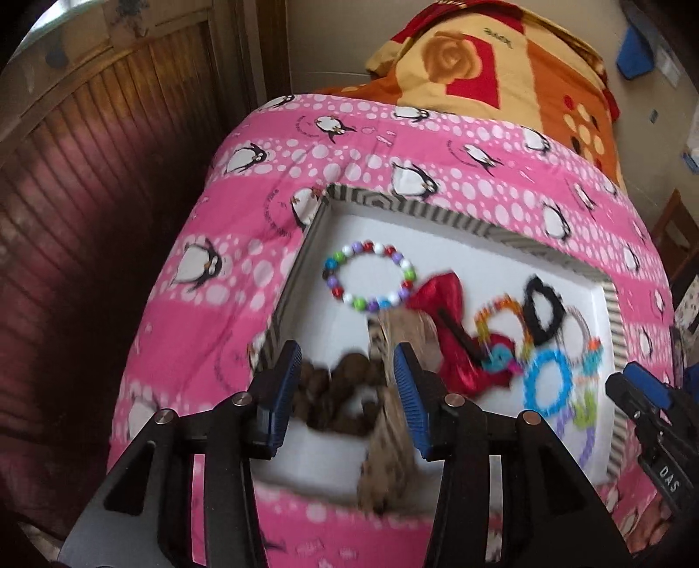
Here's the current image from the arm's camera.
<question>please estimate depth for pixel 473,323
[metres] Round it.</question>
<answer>I'd say 0.20 m.</answer>
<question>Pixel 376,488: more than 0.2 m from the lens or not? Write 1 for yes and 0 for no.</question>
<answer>0</answer>
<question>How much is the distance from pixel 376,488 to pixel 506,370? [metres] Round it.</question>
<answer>About 0.13 m apart.</answer>
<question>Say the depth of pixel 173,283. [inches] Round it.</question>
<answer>The depth is 8 in.</answer>
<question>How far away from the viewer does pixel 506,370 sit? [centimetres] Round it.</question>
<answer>The depth is 17 cm.</answer>
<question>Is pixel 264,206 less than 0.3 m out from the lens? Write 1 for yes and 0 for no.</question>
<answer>1</answer>
